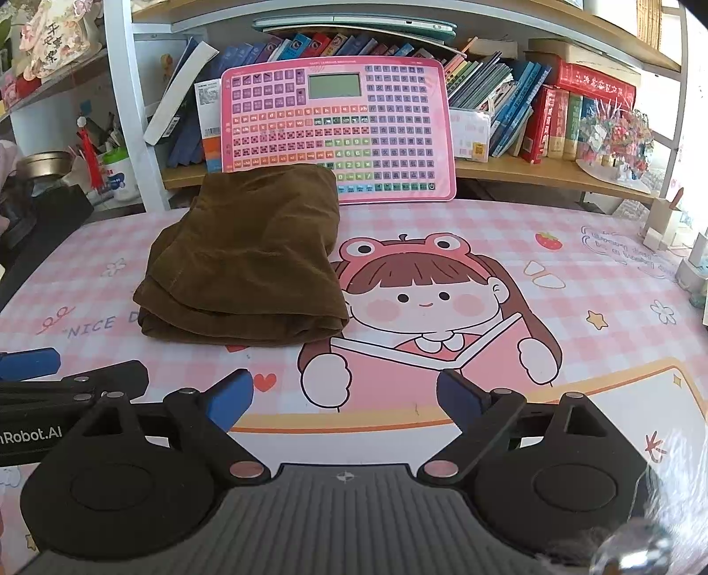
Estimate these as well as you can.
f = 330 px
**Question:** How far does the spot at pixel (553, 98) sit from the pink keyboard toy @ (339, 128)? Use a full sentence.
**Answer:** The 3D distance between the pink keyboard toy @ (339, 128) and the spot at pixel (553, 98) comes to 14.6 in.

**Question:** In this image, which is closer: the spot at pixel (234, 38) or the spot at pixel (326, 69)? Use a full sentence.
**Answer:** For the spot at pixel (234, 38) versus the spot at pixel (326, 69), closer to the camera is the spot at pixel (326, 69).

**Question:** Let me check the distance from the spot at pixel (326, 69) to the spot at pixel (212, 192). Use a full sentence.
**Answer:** The direct distance between the spot at pixel (326, 69) and the spot at pixel (212, 192) works out to 9.2 in.

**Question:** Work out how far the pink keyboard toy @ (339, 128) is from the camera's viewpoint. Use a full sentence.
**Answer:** The pink keyboard toy @ (339, 128) is at a depth of 15.7 in.

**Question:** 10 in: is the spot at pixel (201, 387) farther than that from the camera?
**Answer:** No

